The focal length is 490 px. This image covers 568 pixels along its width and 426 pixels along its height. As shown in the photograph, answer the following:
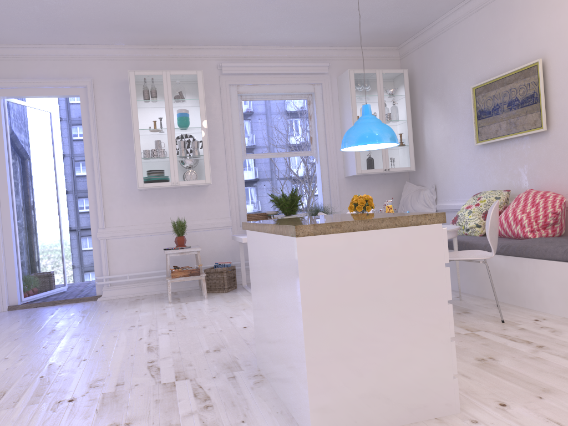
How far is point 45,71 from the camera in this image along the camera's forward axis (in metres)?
5.57

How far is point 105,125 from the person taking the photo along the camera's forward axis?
5.74m

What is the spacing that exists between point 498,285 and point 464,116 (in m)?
2.22

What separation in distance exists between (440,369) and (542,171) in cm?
312

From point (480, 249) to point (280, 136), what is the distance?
312 cm

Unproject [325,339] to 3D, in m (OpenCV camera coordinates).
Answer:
(0.16, 0.49, 1.91)

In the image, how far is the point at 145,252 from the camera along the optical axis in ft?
19.2

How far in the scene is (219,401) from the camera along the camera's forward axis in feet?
7.81

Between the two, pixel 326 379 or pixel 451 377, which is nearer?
pixel 326 379

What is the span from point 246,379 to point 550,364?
158cm

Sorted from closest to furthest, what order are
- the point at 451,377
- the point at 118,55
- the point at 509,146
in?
1. the point at 451,377
2. the point at 509,146
3. the point at 118,55

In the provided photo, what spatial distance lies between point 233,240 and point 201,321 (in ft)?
6.73

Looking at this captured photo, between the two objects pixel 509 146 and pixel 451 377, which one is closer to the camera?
pixel 451 377

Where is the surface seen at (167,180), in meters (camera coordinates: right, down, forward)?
(-1.31, -0.36, 5.53)

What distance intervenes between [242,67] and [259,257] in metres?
4.06

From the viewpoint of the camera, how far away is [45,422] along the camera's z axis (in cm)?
230

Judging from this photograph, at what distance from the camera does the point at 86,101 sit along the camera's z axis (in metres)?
5.73

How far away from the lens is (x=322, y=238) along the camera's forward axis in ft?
6.25

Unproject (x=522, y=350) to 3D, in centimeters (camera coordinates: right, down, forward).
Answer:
(135, 78, 278)

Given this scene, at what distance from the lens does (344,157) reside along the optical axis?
6458 mm

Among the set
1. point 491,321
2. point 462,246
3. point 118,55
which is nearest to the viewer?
point 491,321

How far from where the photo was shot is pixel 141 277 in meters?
5.83

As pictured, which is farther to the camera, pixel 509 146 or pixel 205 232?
pixel 205 232
